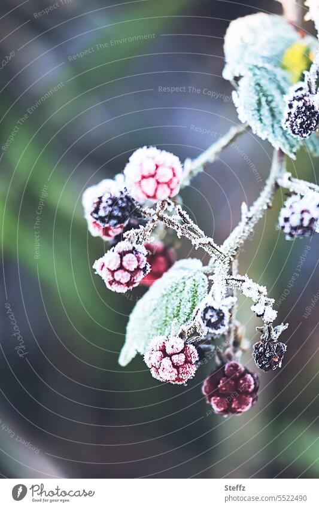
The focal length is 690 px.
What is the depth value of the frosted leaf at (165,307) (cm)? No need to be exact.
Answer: around 15 cm
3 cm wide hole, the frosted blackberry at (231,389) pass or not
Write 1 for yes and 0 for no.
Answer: 1
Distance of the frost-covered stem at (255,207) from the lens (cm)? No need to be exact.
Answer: around 15 cm
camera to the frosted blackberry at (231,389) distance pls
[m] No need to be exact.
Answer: around 0.15 m
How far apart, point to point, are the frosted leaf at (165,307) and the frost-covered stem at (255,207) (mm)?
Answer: around 29 mm
